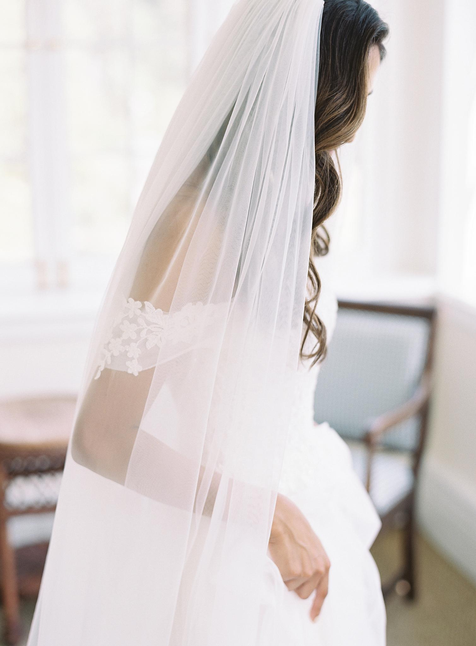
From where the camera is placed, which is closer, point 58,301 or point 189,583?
point 189,583

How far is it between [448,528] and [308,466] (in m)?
1.62

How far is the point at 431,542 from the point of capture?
2.49m

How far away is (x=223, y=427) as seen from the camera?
859 millimetres

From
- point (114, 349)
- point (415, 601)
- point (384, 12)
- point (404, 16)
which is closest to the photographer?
point (114, 349)

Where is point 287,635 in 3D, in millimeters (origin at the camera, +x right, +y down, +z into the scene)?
(75, 471, 918)

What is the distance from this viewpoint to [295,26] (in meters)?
0.82

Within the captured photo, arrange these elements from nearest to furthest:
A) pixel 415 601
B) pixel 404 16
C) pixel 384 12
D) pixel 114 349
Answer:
pixel 114 349
pixel 384 12
pixel 415 601
pixel 404 16

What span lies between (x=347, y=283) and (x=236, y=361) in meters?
1.95

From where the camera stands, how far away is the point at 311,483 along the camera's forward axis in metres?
1.06

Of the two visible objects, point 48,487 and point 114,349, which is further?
point 48,487

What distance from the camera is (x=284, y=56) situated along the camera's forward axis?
32.4 inches

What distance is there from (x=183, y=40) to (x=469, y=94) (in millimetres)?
1183

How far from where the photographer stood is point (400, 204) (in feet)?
9.18

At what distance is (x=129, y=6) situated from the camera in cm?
233

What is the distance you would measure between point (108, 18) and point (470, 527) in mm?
2363

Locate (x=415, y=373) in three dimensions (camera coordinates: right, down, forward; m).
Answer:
(0.66, 0.19, 2.27)

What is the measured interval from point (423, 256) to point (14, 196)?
178cm

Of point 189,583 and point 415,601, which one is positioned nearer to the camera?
point 189,583

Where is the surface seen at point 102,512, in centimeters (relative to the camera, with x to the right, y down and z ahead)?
(-21, 29, 93)

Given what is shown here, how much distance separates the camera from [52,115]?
234cm

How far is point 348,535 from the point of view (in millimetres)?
1119

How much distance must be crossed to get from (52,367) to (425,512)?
164 centimetres
